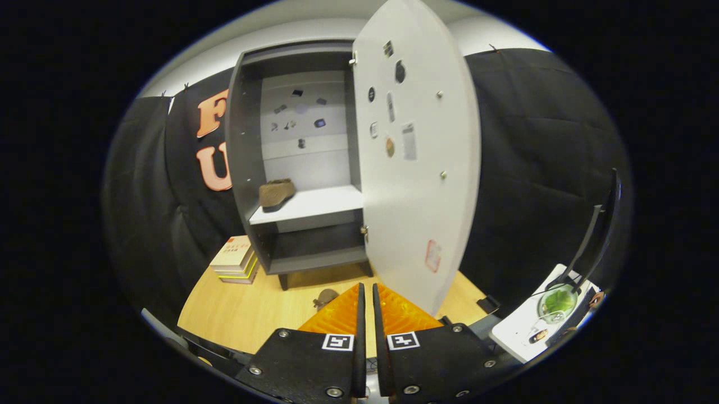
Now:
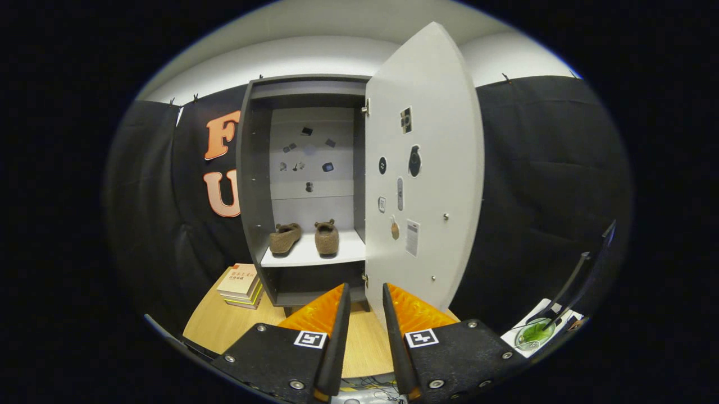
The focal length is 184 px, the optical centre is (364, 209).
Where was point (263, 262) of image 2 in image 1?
[252, 219]
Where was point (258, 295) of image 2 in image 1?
[254, 269]
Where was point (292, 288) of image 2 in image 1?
[286, 253]
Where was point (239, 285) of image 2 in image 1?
[232, 257]
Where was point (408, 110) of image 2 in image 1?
[389, 42]
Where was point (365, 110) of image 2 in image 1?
[353, 61]
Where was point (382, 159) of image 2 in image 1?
[370, 89]
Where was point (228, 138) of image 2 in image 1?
[219, 114]
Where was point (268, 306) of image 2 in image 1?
[263, 278]
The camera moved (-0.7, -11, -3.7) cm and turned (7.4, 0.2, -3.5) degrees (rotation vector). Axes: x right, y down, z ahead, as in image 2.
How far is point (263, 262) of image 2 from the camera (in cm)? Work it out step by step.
Match in image 1: (252, 219)
Lens distortion: too large to triangulate
Depth ≈ 45.4 cm
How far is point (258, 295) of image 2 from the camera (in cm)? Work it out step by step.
Match in image 1: (254, 269)
Lens distortion: too large to triangulate
Depth ≈ 60.4 cm
